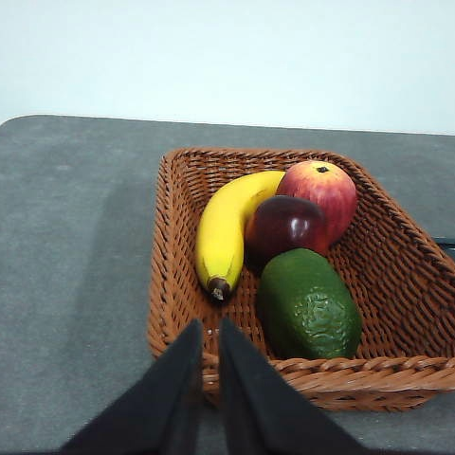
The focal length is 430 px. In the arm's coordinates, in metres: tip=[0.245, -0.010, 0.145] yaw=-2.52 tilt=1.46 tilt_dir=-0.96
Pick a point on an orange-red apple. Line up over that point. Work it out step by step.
Orange-red apple: pixel (322, 191)
Going straight down, the gripper lands: below the picture
Gap right in the picture ≈ 0.091 m
Gap up in the picture ≈ 0.227 m
Picture right, in the arm's axes = (cos(yaw), sin(yaw)) = (cos(-2.52), sin(-2.52)) = (-0.813, -0.582)
Picture up, in the arm's axes = (-sin(yaw), cos(yaw)) = (0.582, -0.813)
Move = gap right * picture right + gap up * picture up = 0.091 * (-0.813, -0.582) + 0.227 * (0.582, -0.813) = (0.058, -0.238) m
New position = tip + move = (0.245, -0.010) + (0.058, -0.238) = (0.303, -0.248) m
Distance to move = sqrt(0.058^2 + (-0.238)^2) = 0.245 m
Lined up before moving (within 0.02 m)? 0.245 >= 0.02, so no
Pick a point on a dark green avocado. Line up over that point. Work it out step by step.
Dark green avocado: pixel (308, 305)
Going straight down, the gripper lands: below the picture
Gap right in the picture ≈ 0.057 m
Gap up in the picture ≈ 0.102 m
Picture right, in the arm's axes = (cos(yaw), sin(yaw)) = (cos(-2.52), sin(-2.52)) = (-0.813, -0.582)
Picture up, in the arm's axes = (-sin(yaw), cos(yaw)) = (0.582, -0.813)
Move = gap right * picture right + gap up * picture up = 0.057 * (-0.813, -0.582) + 0.102 * (0.582, -0.813) = (0.013, -0.116) m
New position = tip + move = (0.245, -0.010) + (0.013, -0.116) = (0.258, -0.126) m
Distance to move = sqrt(0.013^2 + (-0.116)^2) = 0.117 m
Lined up before moving (within 0.02 m)? 0.117 >= 0.02, so no
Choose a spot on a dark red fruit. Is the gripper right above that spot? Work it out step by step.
Dark red fruit: pixel (285, 227)
Going straight down, the gripper lands: below the picture
Gap right in the picture ≈ 0.056 m
Gap up in the picture ≈ 0.183 m
Picture right, in the arm's axes = (cos(yaw), sin(yaw)) = (cos(-2.52), sin(-2.52)) = (-0.813, -0.582)
Picture up, in the arm's axes = (-sin(yaw), cos(yaw)) = (0.582, -0.813)
Move = gap right * picture right + gap up * picture up = 0.056 * (-0.813, -0.582) + 0.183 * (0.582, -0.813) = (0.061, -0.181) m
New position = tip + move = (0.245, -0.010) + (0.061, -0.181) = (0.306, -0.191) m
Distance to move = sqrt(0.061^2 + (-0.181)^2) = 0.191 m
Lined up (within 0.02 m)? 0.191 >= 0.02, so no
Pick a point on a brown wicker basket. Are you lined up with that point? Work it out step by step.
Brown wicker basket: pixel (430, 285)
Going straight down, the gripper lands: below the picture
Gap right in the picture ≈ 0.144 m
Gap up in the picture ≈ 0.136 m
Picture right, in the arm's axes = (cos(yaw), sin(yaw)) = (cos(-2.52), sin(-2.52)) = (-0.813, -0.582)
Picture up, in the arm's axes = (-sin(yaw), cos(yaw)) = (0.582, -0.813)
Move = gap right * picture right + gap up * picture up = 0.144 * (-0.813, -0.582) + 0.136 * (0.582, -0.813) = (-0.038, -0.194) m
New position = tip + move = (0.245, -0.010) + (-0.038, -0.194) = (0.207, -0.204) m
Distance to move = sqrt((-0.038)^2 + (-0.194)^2) = 0.198 m
Lined up (within 0.02 m)? 0.198 >= 0.02, so no
